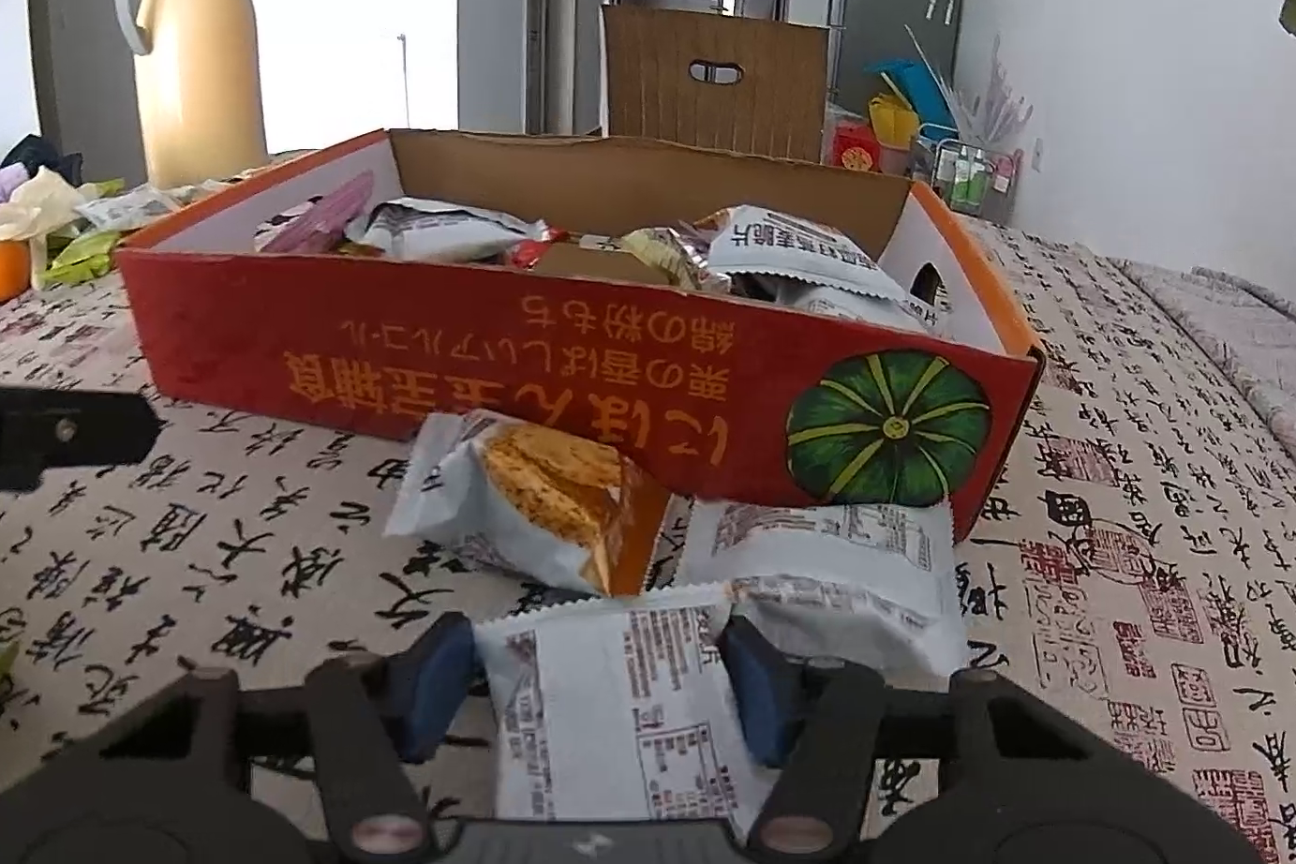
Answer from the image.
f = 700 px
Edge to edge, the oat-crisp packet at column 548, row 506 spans 4.1 cm.
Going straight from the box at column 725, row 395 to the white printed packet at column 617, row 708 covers 10.2 cm.
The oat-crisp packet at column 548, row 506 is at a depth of 16.9 cm.
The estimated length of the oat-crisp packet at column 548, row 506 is 6.9 cm.
